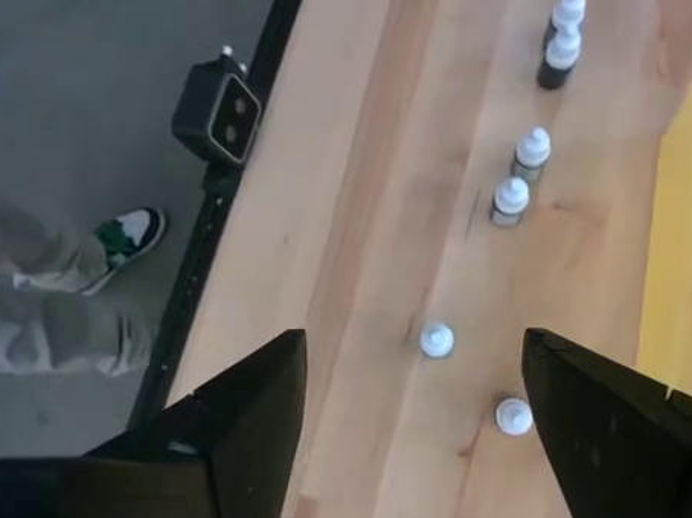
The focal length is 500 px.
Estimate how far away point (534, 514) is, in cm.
27.0
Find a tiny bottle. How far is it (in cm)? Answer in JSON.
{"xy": [561, 54], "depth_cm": 28.1}
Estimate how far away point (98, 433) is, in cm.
117.3
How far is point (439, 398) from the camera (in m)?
0.287
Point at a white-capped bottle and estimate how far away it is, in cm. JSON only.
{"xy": [531, 154], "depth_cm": 27.0}
